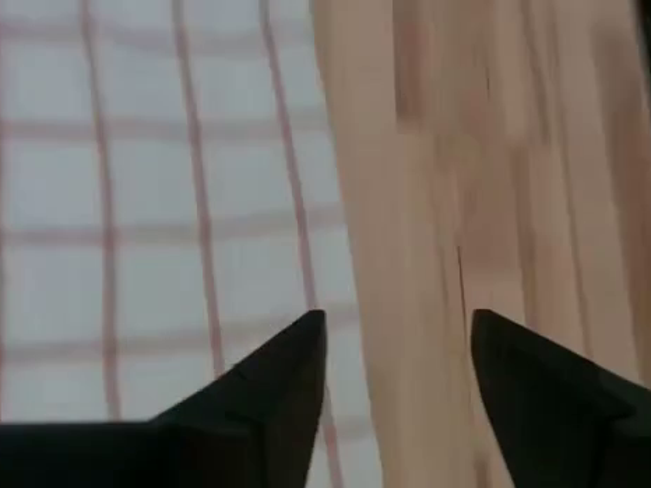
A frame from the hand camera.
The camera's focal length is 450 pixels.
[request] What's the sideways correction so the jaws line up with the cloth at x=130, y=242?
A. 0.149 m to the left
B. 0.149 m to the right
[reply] A.
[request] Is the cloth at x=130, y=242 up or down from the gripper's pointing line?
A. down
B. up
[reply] A.
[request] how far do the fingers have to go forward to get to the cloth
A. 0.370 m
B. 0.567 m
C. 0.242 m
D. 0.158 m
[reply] D.
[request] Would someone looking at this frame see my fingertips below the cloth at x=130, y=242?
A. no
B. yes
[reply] B.
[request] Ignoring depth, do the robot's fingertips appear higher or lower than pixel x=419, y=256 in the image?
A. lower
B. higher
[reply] A.
